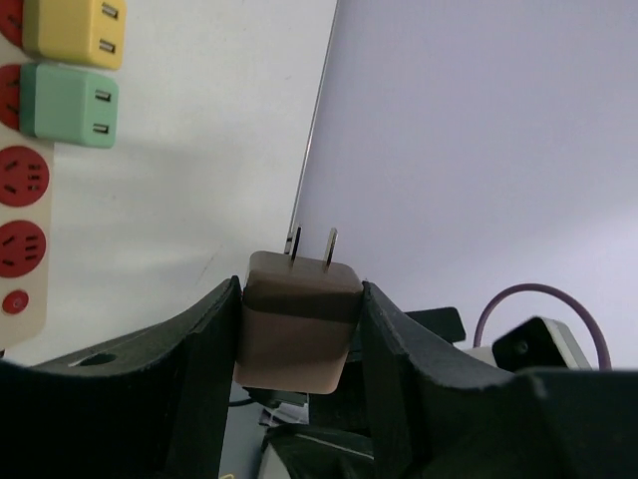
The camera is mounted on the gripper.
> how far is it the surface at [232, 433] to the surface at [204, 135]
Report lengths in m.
0.506 m.
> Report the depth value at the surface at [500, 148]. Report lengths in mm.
664 mm.
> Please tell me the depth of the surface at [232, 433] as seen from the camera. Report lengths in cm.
66.5 cm.
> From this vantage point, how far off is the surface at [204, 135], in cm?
42.6 cm.
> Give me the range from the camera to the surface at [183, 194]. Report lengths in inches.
16.5 in.
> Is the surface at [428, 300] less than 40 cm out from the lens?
No.
